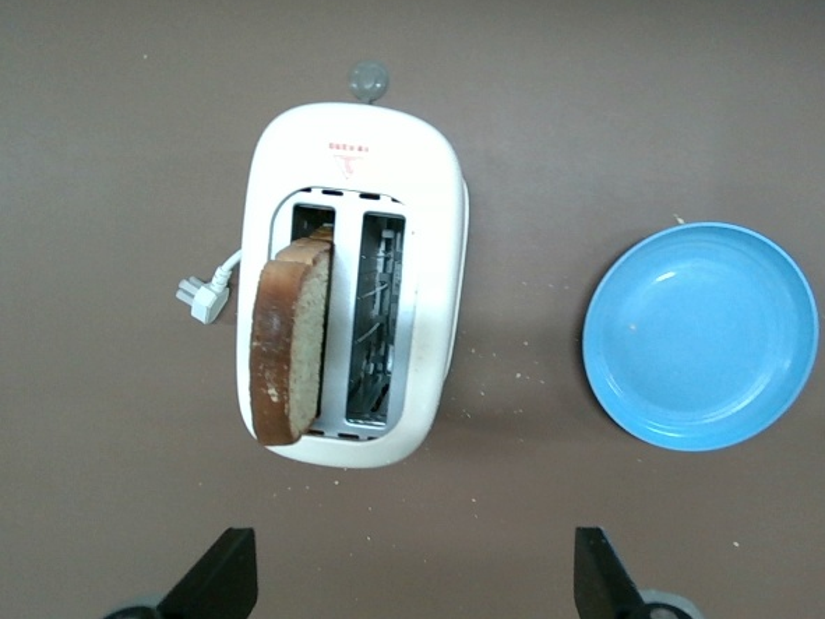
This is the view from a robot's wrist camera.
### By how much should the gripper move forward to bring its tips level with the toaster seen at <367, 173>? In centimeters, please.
about 15.7 cm

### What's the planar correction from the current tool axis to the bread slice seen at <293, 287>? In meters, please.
left by 0.064 m, up by 0.076 m

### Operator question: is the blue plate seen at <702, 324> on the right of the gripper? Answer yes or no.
yes

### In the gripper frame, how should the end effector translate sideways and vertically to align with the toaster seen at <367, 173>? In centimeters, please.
left by 3.8 cm, up by 14.1 cm

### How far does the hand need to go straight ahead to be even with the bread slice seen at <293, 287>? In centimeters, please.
about 9.8 cm

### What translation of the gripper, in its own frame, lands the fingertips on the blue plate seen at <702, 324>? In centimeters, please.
right by 23.1 cm, up by 4.3 cm, forward by 31.6 cm

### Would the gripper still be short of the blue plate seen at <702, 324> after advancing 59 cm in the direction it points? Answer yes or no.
no

